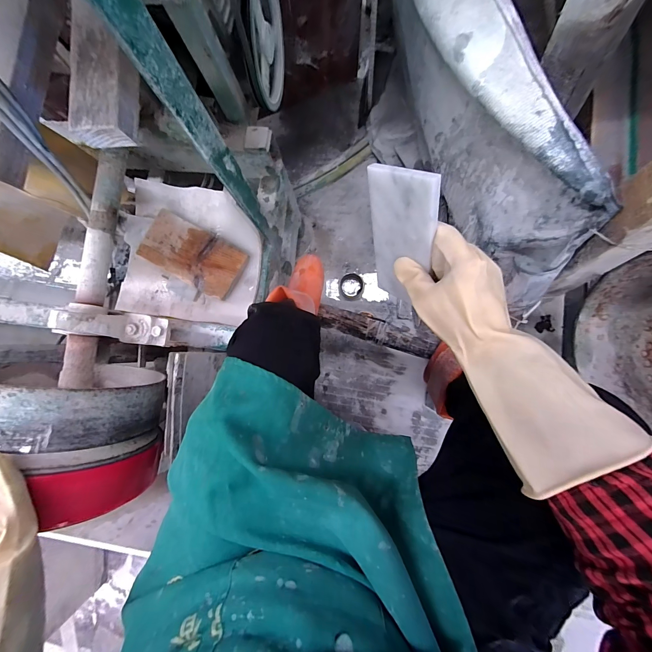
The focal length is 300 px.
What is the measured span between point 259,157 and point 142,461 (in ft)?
2.062

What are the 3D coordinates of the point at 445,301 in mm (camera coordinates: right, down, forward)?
(103, -21, 263)

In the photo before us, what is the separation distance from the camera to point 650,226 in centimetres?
34.0

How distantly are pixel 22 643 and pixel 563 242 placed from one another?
79.2 centimetres

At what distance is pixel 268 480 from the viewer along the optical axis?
293 millimetres

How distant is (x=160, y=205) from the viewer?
2.297ft

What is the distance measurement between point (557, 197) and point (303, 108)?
98.8 cm

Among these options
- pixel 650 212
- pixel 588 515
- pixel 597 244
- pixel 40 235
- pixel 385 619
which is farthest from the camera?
pixel 40 235

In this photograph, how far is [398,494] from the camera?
365 millimetres

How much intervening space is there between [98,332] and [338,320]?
1.610ft

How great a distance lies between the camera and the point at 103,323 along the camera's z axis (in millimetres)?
466

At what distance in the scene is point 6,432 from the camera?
347 mm

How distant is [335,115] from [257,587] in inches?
51.76

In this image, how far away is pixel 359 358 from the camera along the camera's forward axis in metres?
1.052

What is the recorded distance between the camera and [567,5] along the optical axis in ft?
1.557

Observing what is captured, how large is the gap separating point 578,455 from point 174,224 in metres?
0.764

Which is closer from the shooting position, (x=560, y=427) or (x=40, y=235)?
(x=560, y=427)

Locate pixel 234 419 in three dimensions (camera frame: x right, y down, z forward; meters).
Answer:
(-0.097, 0.097, 0.309)

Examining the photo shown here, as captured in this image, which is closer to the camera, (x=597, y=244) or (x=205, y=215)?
(x=597, y=244)

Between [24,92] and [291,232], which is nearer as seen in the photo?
[24,92]

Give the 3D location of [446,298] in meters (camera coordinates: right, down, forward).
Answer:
(0.104, -0.024, 0.262)

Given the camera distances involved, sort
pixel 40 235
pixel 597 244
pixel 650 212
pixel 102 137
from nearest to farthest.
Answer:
pixel 650 212
pixel 102 137
pixel 597 244
pixel 40 235

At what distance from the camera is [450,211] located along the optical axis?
0.823 meters
